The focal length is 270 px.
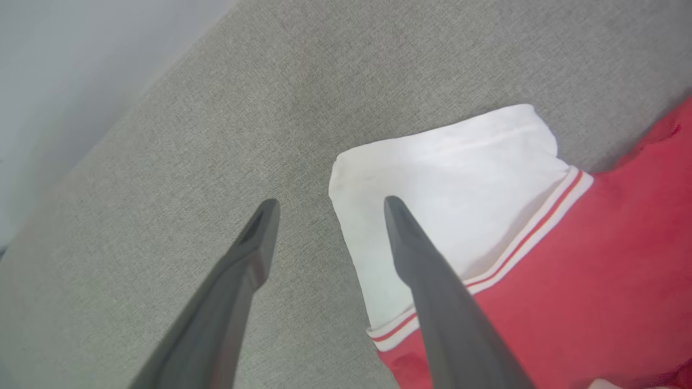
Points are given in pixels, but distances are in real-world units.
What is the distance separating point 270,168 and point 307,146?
29 millimetres

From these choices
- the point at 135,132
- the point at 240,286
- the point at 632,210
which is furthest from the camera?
the point at 135,132

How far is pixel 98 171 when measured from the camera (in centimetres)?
19.7

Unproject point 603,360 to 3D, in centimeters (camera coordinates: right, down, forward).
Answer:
(17.2, 11.7, 16.7)

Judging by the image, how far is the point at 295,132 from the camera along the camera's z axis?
0.17m

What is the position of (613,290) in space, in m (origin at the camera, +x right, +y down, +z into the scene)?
(0.173, 0.067, 0.164)

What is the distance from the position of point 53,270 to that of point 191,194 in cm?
14.8

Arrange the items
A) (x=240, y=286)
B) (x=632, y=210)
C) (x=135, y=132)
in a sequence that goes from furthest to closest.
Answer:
(x=135, y=132)
(x=632, y=210)
(x=240, y=286)

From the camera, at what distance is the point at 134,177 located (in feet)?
0.63

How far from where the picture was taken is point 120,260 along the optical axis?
19.3 cm

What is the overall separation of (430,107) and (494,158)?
4.9 centimetres

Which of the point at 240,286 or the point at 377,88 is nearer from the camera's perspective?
the point at 240,286

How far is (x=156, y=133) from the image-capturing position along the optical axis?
0.621 ft

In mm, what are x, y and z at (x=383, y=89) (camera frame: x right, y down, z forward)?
(23, -62, 168)

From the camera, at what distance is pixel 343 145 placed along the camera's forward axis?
172 millimetres

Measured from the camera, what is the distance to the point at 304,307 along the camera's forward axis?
0.591 ft

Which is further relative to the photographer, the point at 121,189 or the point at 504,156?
the point at 121,189

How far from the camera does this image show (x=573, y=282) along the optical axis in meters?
0.17

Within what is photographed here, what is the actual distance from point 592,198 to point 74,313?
1.269 ft

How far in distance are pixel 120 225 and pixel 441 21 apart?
0.875 ft

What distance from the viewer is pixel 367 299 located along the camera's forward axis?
0.18m

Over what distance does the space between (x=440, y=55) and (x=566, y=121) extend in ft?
0.29

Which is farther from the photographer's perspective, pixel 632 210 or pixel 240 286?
pixel 632 210
